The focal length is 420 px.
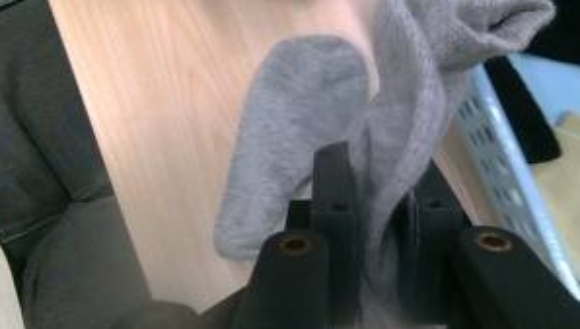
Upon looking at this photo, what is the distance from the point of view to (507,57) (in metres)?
0.219

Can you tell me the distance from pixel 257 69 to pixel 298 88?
0.118ft

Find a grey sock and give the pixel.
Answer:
(425, 65)

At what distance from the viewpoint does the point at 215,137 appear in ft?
0.841

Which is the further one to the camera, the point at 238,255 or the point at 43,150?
the point at 43,150

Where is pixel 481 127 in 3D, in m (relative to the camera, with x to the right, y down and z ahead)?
(0.087, -0.017, 0.184)

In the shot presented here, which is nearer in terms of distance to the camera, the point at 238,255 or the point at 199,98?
the point at 238,255

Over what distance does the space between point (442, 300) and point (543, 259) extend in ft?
0.349

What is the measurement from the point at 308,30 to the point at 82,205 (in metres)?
0.276

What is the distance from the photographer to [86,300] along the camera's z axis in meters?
0.351

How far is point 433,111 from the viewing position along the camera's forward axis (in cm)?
8.1

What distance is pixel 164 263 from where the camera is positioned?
0.258 meters

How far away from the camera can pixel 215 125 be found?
257 millimetres

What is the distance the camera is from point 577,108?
0.720ft

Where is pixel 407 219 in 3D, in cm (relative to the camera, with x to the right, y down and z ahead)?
(2.3, 1.0, 8.0)

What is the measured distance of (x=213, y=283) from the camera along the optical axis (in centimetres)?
25.3

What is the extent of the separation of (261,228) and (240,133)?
0.057 metres

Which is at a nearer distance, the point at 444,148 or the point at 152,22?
the point at 444,148
